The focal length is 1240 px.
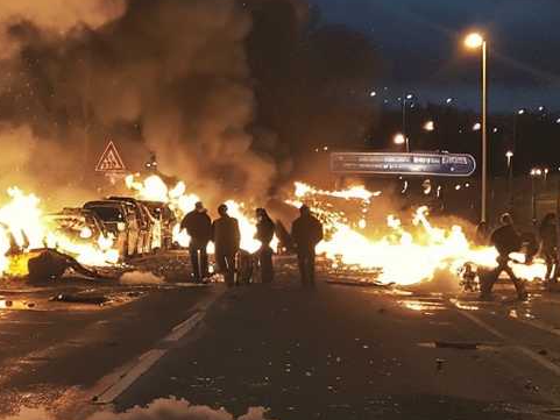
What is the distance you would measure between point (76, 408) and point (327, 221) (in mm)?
36721

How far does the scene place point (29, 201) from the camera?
30.1 m

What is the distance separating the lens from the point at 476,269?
79.7ft

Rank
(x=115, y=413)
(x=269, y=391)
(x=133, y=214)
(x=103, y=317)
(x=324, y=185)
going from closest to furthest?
(x=115, y=413), (x=269, y=391), (x=103, y=317), (x=133, y=214), (x=324, y=185)

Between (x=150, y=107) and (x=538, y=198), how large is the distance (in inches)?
1122

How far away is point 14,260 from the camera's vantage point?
2233cm

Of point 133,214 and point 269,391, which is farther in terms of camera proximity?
point 133,214

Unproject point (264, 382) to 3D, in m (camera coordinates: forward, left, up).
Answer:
(10.30, 0.13, -1.42)

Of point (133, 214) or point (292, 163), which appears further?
point (292, 163)

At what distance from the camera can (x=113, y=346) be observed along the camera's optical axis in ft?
41.9

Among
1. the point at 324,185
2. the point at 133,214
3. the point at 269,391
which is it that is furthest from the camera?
the point at 324,185

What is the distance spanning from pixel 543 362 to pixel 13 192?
19.6 meters

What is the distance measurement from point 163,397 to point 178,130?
33.4 meters

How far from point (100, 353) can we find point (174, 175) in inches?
1246

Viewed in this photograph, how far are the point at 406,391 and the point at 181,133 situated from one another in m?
32.6

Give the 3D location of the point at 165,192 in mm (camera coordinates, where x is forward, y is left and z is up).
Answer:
(44560, 4094, 630)

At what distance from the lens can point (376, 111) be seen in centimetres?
5506

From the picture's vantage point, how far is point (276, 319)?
1630 cm

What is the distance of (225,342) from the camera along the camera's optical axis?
43.6ft

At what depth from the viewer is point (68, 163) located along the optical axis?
49166mm

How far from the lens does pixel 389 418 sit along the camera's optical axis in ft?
29.0

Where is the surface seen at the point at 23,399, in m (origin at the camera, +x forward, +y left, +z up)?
(9.02, 1.89, -1.41)

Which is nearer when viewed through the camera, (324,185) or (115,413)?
(115,413)
